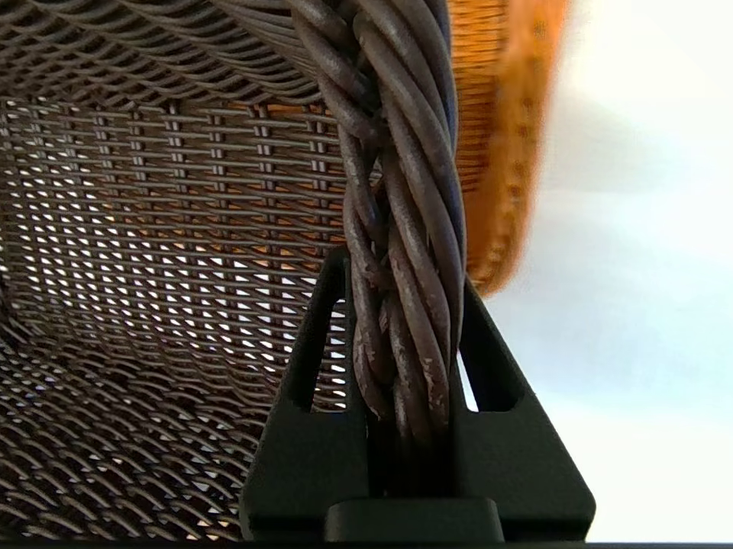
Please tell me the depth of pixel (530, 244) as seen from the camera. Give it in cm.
34.2 cm
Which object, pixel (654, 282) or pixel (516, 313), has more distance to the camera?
Pixel (516, 313)
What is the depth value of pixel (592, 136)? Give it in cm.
30.6 cm
